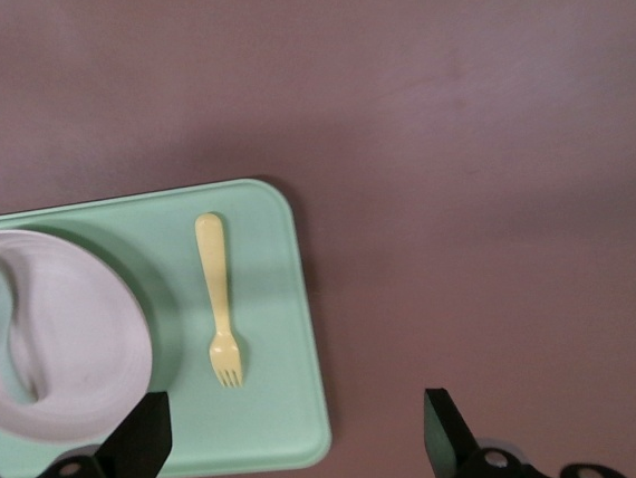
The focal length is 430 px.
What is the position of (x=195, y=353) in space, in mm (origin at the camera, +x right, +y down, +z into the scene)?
(-107, 100, 380)

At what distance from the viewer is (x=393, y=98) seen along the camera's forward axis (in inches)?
12.47

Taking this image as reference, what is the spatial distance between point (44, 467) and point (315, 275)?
0.34 meters

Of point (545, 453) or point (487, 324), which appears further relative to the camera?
point (545, 453)

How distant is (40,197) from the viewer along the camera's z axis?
14.07 inches

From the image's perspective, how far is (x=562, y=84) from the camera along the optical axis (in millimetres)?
305

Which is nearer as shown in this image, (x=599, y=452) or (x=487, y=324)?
(x=487, y=324)

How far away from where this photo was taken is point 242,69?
319mm

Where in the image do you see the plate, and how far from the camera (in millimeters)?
(67,337), 383 millimeters

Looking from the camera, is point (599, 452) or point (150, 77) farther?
point (599, 452)

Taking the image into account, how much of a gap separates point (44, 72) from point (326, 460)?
407mm

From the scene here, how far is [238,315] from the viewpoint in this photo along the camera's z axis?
0.37 metres

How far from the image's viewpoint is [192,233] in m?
0.35

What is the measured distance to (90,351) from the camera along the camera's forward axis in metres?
0.39

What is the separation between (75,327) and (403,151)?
12.48 inches

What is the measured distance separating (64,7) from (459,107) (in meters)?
0.30

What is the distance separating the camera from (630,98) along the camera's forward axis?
30.4 cm

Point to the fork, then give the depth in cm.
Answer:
(221, 309), 36.6 cm

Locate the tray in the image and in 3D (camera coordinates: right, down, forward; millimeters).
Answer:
(273, 304), at (-37, 55, 363)

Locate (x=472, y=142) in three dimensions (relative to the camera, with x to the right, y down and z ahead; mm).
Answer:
(116, -72, 320)
